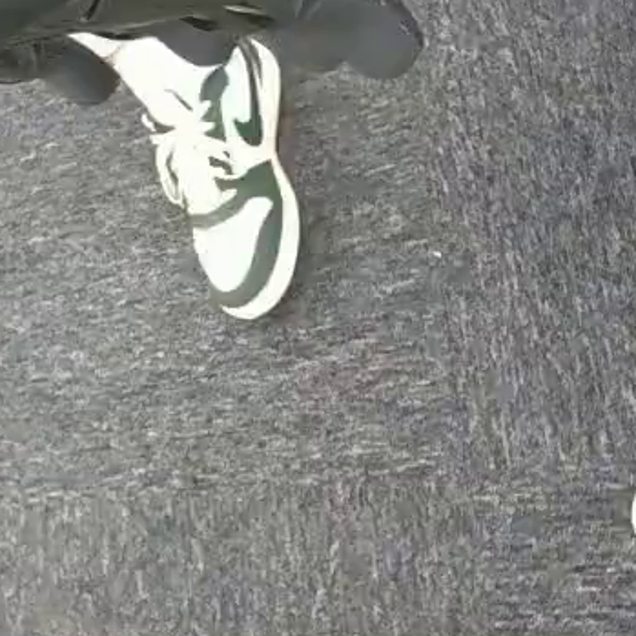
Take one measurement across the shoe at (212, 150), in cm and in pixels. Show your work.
Actual size ≈ 10.8 cm
Opposite edges: (160, 179), (279, 115)
Apparent size = √((279 − 160)² + (179 − 115)²) = 135 px
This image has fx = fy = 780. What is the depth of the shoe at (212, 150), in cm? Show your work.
Depth = focal length × actual size / apparent size = 780 × 10.8 / 135 = 62.4 cm
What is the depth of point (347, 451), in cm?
57.2
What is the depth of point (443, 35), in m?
0.59
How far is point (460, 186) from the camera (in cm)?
56.6
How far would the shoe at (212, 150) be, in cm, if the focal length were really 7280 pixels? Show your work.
Depth = focal length × actual size / apparent size = 7280 × 10.8 / 135 = 582.4 cm
